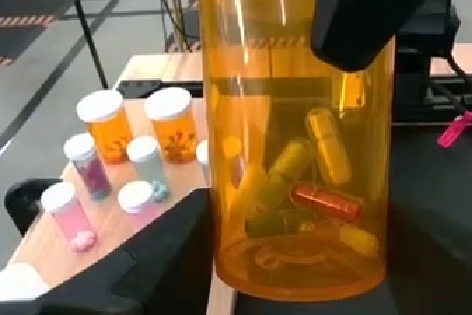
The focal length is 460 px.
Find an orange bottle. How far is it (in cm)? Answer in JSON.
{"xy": [297, 112], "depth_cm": 8.8}
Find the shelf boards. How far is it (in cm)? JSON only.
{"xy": [182, 178], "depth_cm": 44.5}
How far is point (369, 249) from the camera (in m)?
0.091
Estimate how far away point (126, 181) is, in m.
0.449
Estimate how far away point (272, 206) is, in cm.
8.9
